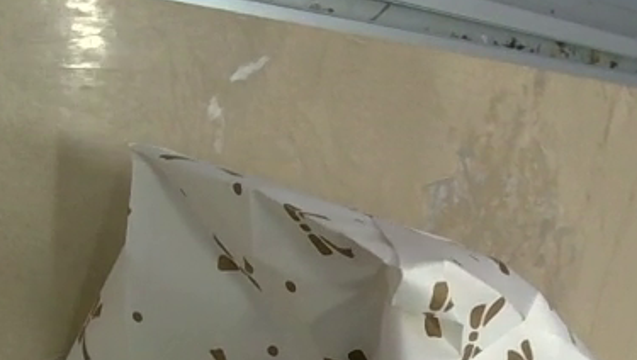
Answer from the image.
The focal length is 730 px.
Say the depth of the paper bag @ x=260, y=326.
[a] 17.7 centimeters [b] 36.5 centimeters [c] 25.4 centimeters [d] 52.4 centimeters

[a]

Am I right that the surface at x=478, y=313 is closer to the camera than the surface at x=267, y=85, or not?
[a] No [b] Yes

[b]

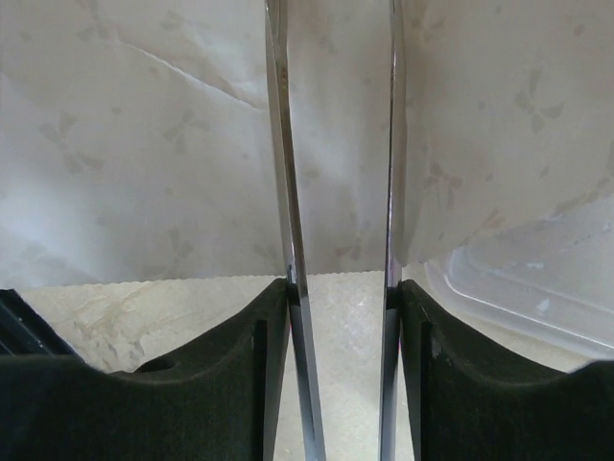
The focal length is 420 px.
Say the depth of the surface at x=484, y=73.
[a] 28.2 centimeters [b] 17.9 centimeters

[b]

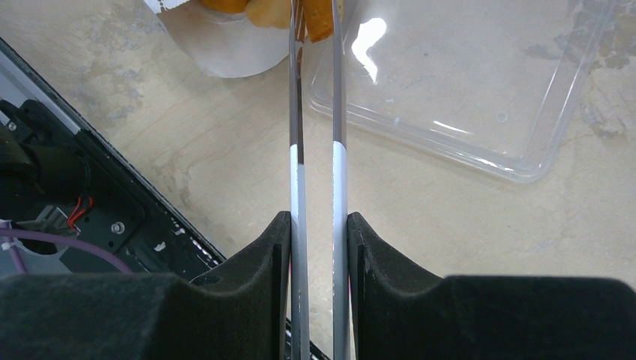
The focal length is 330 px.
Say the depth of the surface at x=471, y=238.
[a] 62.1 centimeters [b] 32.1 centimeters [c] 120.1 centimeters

[b]

